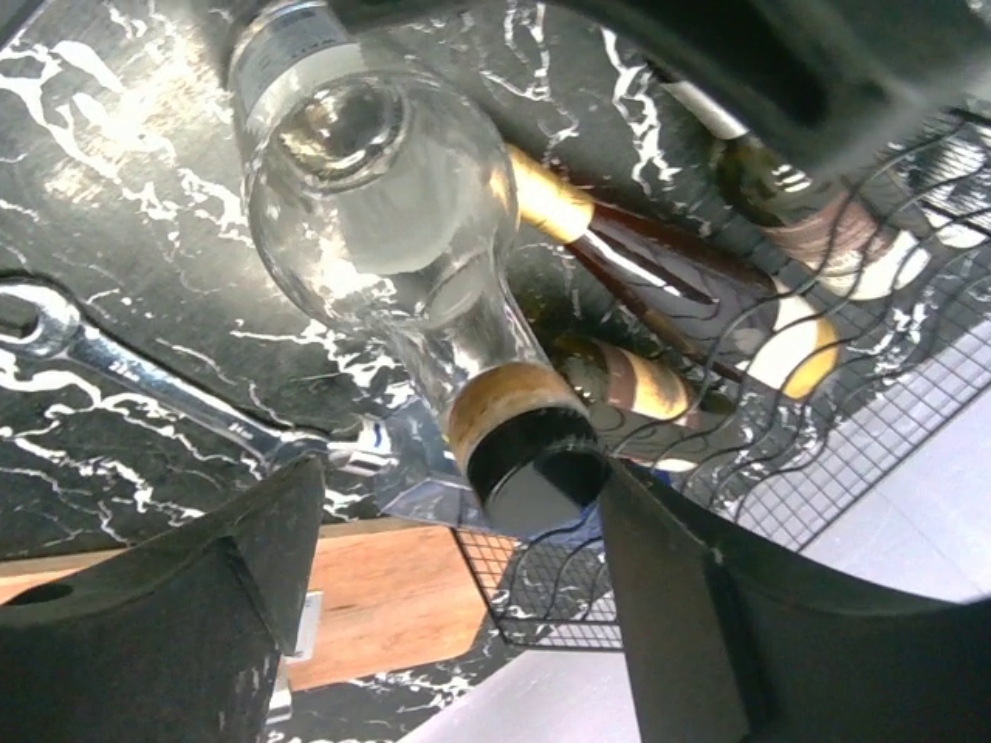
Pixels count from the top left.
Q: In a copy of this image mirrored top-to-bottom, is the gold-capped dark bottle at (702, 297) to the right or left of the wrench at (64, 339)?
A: right
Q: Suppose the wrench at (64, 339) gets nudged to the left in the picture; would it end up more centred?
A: no
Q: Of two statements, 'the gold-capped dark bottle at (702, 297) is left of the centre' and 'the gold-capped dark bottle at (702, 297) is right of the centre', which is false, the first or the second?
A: the first
